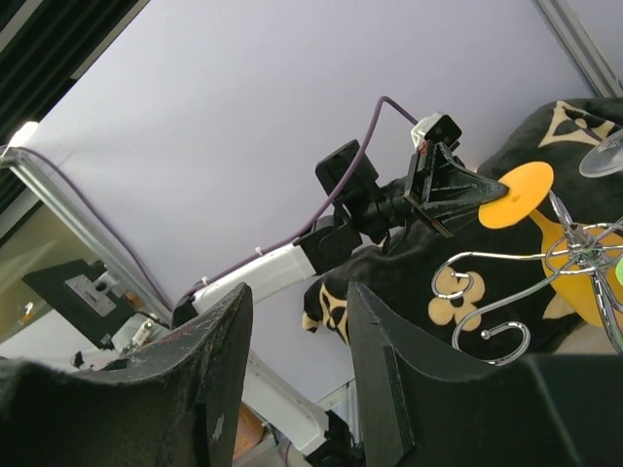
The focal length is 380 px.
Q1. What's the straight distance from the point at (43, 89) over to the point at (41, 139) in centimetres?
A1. 232.8

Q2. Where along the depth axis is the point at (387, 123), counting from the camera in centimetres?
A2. 77.2

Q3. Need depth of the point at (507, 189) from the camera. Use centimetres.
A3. 36.5

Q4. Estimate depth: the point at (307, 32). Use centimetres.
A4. 73.3

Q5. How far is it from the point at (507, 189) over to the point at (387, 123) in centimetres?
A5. 44.8

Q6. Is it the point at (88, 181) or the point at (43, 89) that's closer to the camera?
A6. point at (88, 181)

